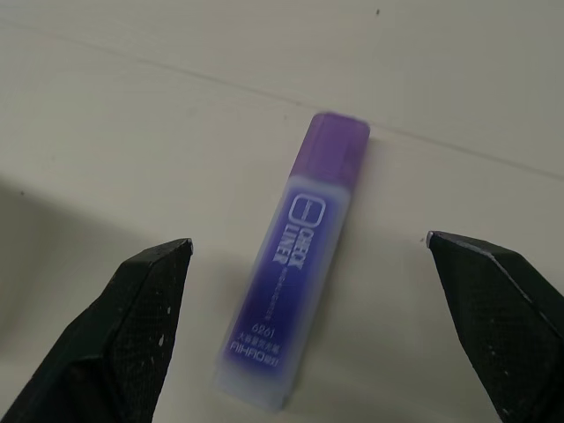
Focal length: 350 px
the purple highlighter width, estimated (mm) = 26
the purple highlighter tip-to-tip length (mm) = 118
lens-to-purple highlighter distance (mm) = 116
